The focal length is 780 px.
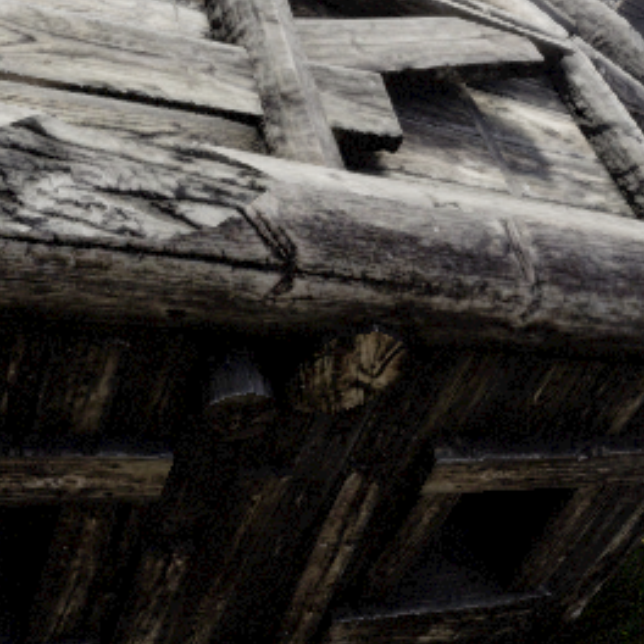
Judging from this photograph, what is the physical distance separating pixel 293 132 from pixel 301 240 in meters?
0.81

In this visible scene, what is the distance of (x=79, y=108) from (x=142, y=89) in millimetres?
256

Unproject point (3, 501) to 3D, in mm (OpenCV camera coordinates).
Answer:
(-975, 542, 2477)

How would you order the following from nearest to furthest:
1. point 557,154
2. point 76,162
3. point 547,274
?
1. point 76,162
2. point 547,274
3. point 557,154

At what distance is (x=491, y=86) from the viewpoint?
14.1ft

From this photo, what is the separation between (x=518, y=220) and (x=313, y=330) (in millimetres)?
825

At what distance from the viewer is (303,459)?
295 cm

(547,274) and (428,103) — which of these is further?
(428,103)

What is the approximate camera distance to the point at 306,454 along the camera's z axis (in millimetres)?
2938

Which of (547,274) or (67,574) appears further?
(67,574)

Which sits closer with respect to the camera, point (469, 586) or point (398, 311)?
point (398, 311)

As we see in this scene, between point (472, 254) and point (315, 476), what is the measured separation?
1.10 meters

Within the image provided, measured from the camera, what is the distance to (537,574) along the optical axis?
415 centimetres

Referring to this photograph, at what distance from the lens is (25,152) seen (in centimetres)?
203

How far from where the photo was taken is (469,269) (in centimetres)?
251

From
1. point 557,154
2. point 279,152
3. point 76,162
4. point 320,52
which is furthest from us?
point 557,154

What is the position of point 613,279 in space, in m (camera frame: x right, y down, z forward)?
(1.07, -0.16, 2.81)

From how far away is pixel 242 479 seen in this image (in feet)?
9.41

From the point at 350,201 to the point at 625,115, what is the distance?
9.07 feet

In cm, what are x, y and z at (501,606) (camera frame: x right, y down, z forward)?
(94, 147, 415)

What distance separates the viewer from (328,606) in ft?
11.8

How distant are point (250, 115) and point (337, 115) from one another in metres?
0.39

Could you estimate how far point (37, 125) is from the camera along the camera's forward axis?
2.08 m
